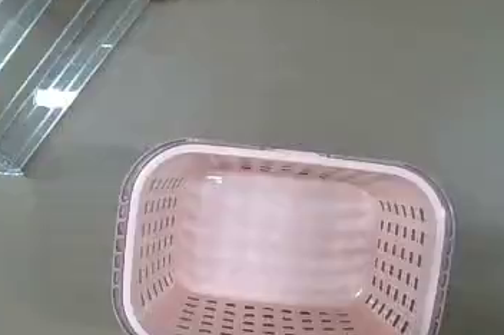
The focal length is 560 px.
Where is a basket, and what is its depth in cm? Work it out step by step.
Location: (285, 158)
Edges: (115, 242), (449, 276)
Apparent size = sqrt((449 - 115)**2 + (276 - 242)**2) = 336 px
Real size ~ 30.0 cm
Depth = focal length * real size / apparent size = 560 * 30.0 / 336 = 50.0 cm
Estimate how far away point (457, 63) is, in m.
0.65
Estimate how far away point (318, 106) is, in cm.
65.3
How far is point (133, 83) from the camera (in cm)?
64.4
